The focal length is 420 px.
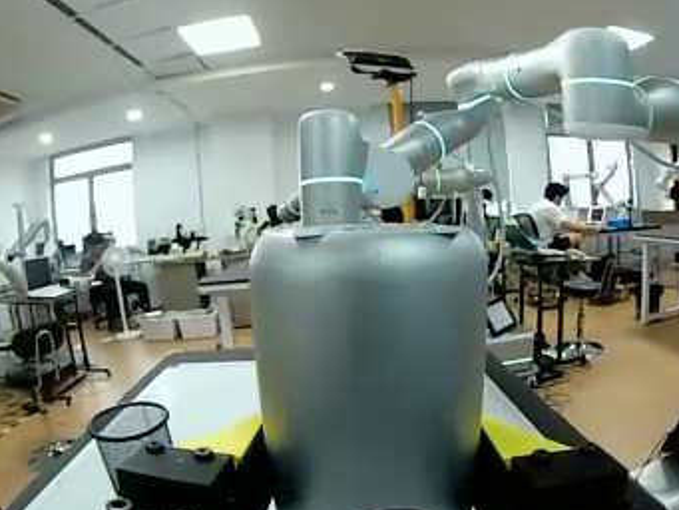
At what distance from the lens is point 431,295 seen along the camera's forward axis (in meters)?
0.080

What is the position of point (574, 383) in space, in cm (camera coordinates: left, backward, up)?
(-133.6, -206.3, -73.7)

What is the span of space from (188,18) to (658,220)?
5621mm

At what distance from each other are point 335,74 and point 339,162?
13.148 feet

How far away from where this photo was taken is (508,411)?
49.3cm

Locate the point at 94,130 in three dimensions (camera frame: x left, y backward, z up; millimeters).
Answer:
(3269, -4738, 1650)

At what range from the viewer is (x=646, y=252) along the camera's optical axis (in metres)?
2.713

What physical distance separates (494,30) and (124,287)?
15.857ft

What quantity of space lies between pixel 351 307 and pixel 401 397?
0.021 metres

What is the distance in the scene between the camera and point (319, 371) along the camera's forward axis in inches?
3.18

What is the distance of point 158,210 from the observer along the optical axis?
5494mm

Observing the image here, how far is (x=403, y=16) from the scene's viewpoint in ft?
10.064

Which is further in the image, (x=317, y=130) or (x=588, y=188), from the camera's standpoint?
(x=588, y=188)

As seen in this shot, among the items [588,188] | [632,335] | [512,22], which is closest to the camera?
[632,335]

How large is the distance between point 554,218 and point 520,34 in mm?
1880

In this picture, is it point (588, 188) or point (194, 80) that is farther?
point (588, 188)

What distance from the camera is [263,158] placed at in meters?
5.371

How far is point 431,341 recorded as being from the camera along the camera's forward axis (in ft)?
0.261

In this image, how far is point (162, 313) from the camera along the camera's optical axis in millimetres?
4022

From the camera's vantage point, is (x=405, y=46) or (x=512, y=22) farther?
(x=405, y=46)

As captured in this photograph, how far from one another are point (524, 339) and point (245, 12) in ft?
9.709

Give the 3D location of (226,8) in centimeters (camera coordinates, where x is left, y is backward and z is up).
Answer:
(86.6, -264.0, 179.9)

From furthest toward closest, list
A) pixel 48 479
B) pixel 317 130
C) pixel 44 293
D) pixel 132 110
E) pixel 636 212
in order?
pixel 132 110, pixel 636 212, pixel 44 293, pixel 317 130, pixel 48 479
